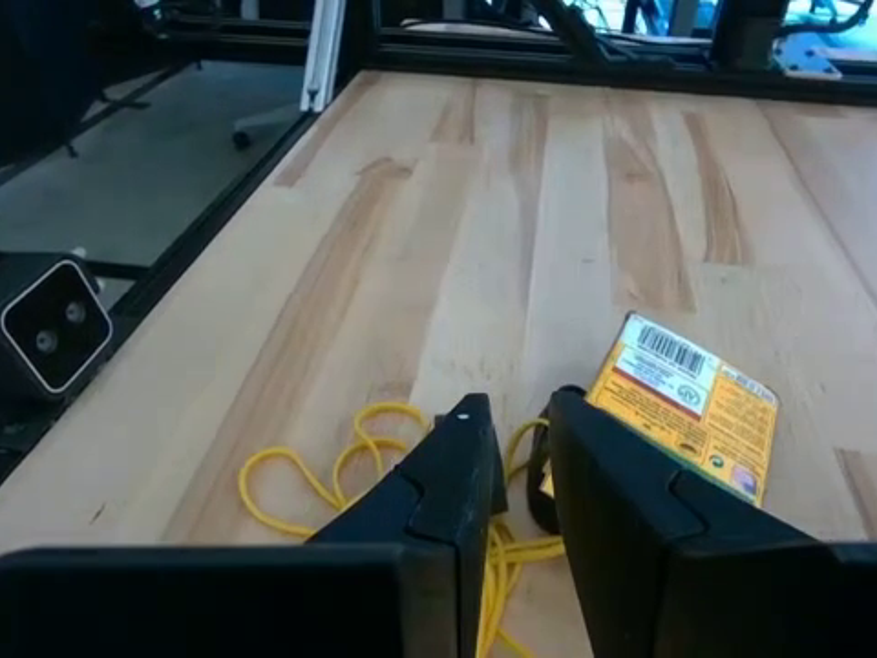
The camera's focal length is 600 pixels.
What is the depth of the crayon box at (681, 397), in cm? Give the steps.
True span ≈ 7.0 cm
Endpoints: (609, 352), (769, 452)
Span in the image = √((769 − 609)² + (452 − 352)²) = 189 px
Depth = focal length × true span / span in the image = 600 × 7.0 / 189 = 22.2 cm
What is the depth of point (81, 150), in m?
2.328
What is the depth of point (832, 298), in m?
0.322
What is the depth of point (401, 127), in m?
0.479
